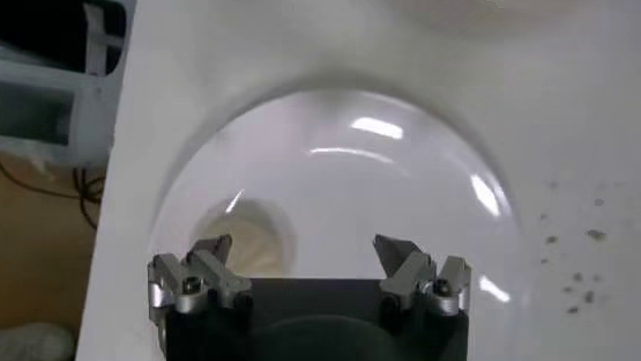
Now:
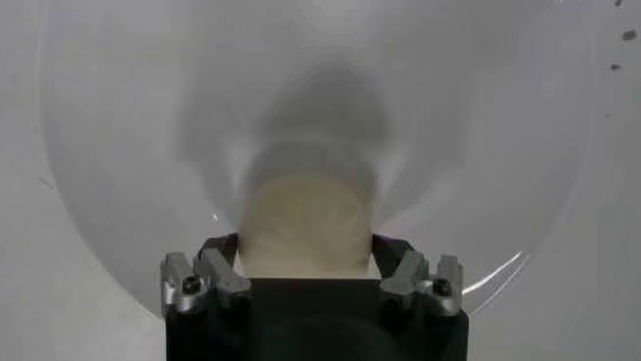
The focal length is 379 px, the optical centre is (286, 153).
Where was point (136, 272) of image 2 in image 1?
out of view
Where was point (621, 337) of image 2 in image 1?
out of view
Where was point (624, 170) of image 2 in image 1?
[556, 335]
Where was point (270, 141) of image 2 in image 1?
hidden
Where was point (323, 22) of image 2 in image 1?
[344, 222]
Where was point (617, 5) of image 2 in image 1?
[542, 218]
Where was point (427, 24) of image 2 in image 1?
[415, 227]
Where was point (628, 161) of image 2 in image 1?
[559, 328]
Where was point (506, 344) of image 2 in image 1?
out of view
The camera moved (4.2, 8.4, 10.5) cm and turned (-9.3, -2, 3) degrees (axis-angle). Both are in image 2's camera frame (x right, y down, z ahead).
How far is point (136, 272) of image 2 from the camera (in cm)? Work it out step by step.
Same point in image 1: out of view, so can't triangulate
Depth by eye ≈ 24.3 cm
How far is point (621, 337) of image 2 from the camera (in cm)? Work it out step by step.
Same point in image 1: out of view, so can't triangulate
Depth by eye ≈ 25.8 cm
